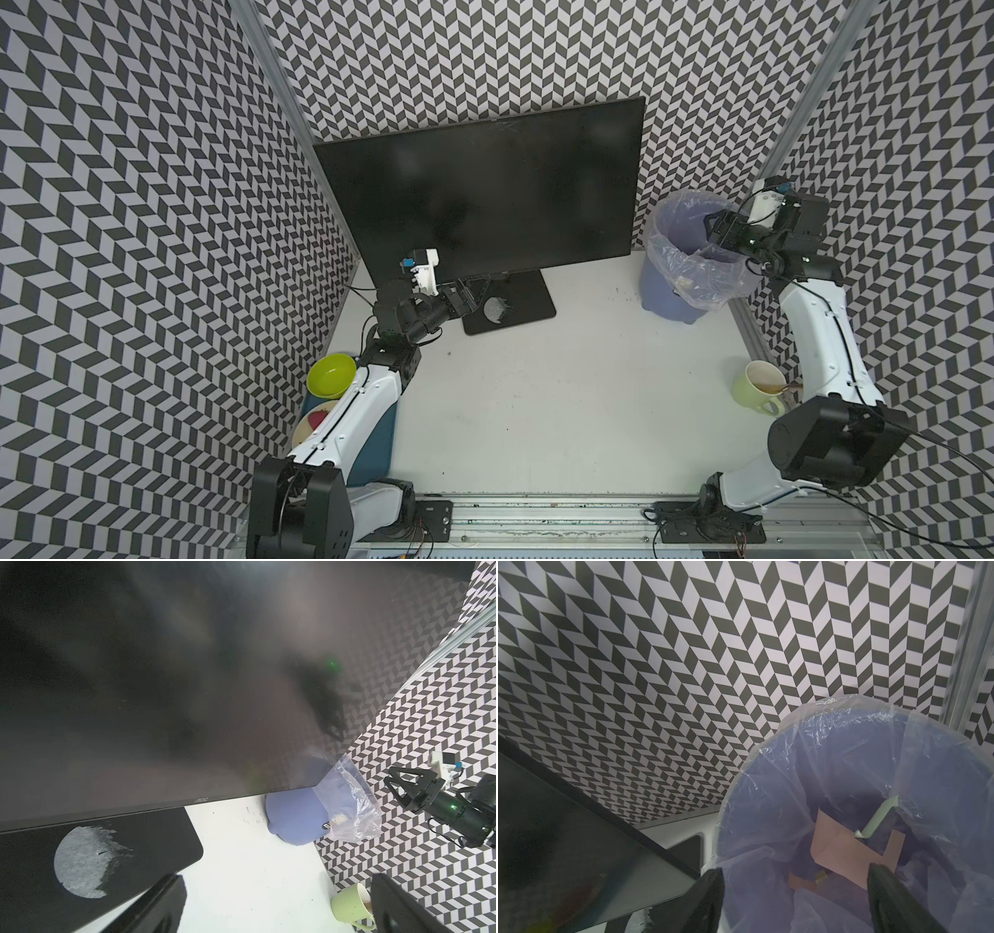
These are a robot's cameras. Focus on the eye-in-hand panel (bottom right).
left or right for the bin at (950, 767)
right
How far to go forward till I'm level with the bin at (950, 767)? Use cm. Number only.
9.7
